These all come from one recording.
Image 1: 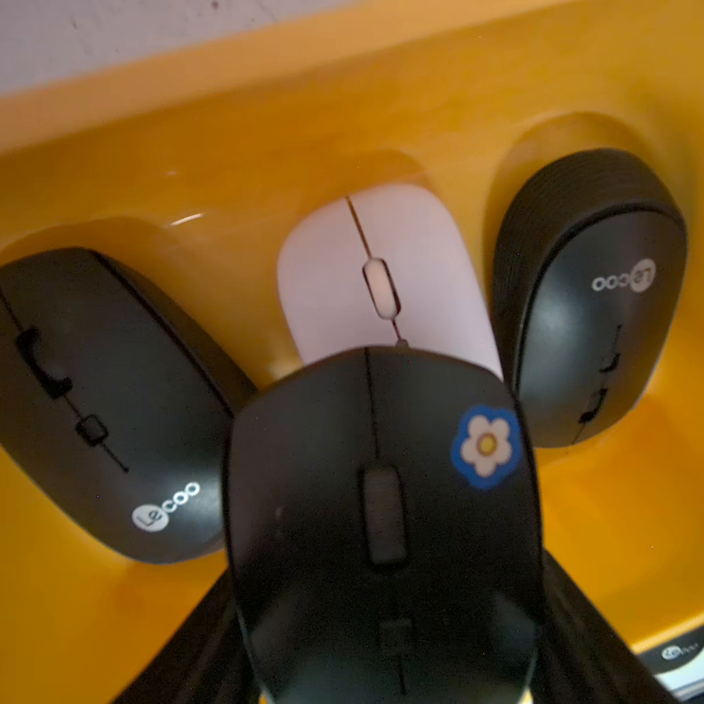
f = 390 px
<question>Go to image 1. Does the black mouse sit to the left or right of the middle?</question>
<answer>right</answer>
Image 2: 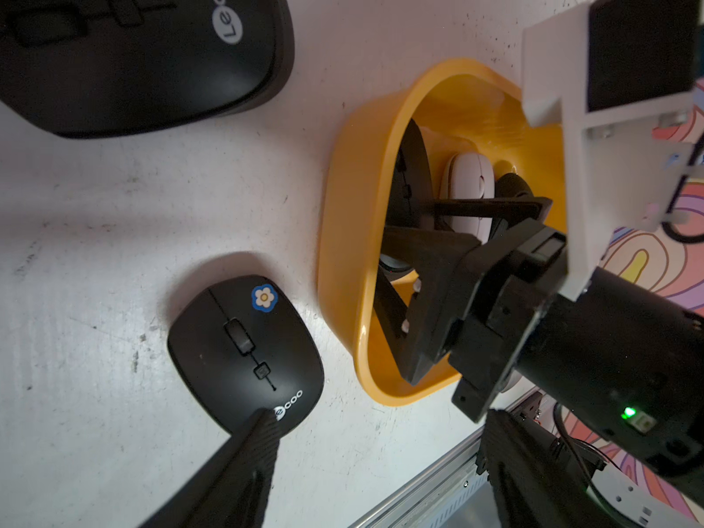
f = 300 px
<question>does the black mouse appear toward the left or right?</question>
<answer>left</answer>
